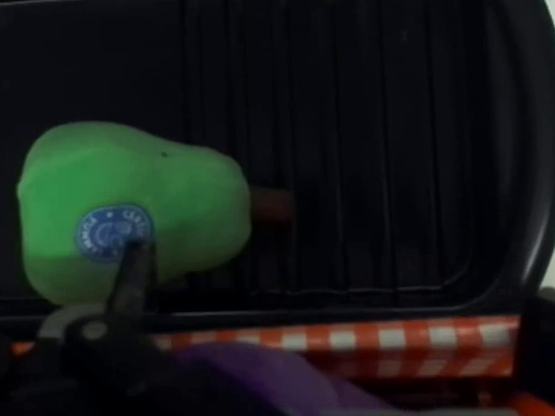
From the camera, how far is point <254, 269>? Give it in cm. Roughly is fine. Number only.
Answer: 26
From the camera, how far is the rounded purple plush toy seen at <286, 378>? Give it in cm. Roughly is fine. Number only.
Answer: 15
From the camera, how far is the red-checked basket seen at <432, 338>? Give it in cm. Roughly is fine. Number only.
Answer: 15
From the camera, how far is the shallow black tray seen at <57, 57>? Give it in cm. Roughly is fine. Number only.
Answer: 26
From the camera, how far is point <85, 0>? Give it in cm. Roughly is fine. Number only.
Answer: 26
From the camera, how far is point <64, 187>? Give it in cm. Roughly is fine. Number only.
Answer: 20
